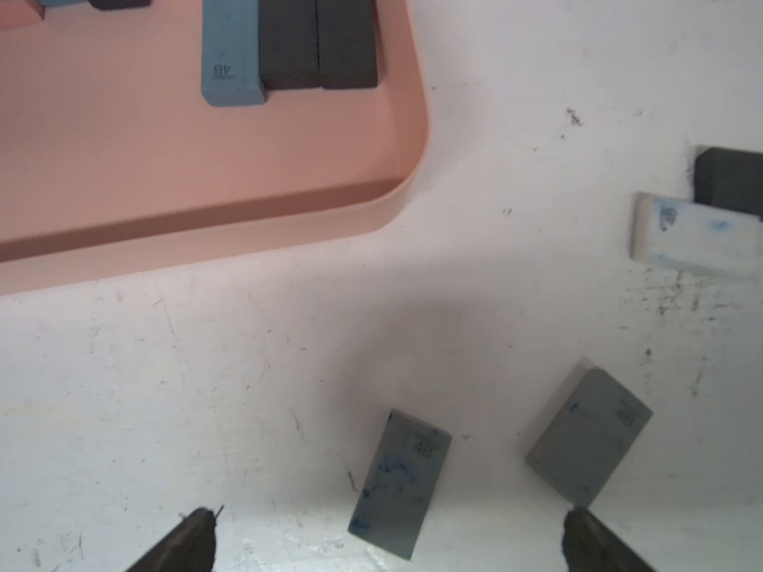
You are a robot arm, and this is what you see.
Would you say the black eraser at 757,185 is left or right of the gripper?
right
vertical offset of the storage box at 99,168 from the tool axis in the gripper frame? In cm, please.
7.2 centimetres up
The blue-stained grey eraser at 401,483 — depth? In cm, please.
about 13.5 centimetres
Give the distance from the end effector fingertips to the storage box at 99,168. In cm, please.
about 18.2 centimetres
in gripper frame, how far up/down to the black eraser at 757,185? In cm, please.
6.7 centimetres up
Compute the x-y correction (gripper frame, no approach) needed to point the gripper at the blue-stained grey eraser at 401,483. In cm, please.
0.4 centimetres right, 2.3 centimetres down
